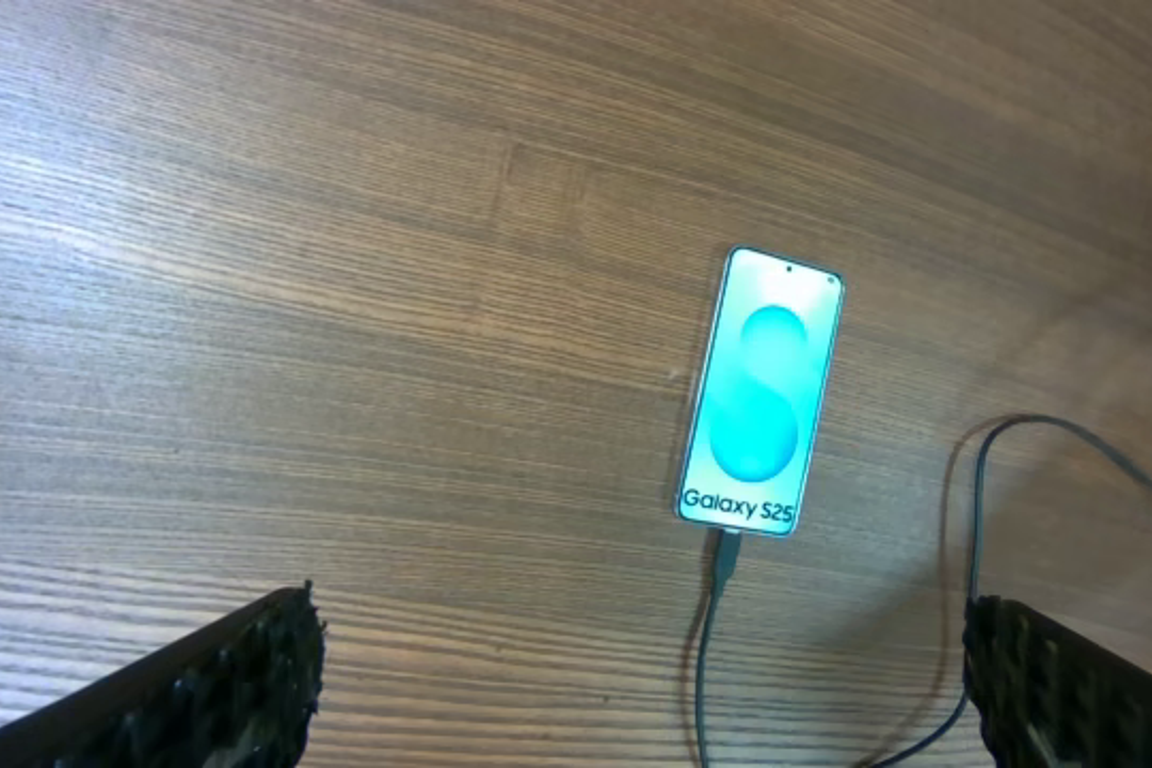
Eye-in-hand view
how big is the phone lengthwise
=> 6 in
